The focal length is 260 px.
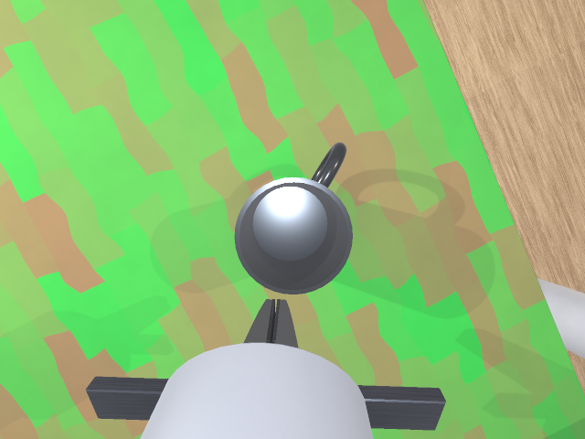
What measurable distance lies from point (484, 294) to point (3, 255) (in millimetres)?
451

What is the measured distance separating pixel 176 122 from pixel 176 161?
0.034 m

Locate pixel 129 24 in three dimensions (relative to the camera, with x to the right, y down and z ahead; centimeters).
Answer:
(-13.8, -16.5, 22.2)

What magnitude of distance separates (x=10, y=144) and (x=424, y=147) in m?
0.366

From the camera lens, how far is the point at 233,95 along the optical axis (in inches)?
9.09

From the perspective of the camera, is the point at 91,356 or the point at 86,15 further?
the point at 91,356

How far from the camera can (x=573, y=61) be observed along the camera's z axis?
1101mm

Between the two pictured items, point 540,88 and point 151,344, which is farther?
point 540,88

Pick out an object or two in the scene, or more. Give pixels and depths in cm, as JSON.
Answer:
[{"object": "mug", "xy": [296, 230], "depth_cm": 24.0}]

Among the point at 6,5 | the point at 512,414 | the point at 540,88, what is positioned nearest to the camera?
the point at 6,5

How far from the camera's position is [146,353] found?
24.9 cm

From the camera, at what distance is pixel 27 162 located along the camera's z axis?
0.229 m

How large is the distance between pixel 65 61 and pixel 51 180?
0.102 m

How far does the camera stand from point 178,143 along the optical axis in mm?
233

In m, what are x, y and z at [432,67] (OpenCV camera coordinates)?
(0.126, -0.137, 0.235)

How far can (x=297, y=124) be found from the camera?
235mm

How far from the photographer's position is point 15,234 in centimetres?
23.4

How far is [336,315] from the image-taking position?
253mm
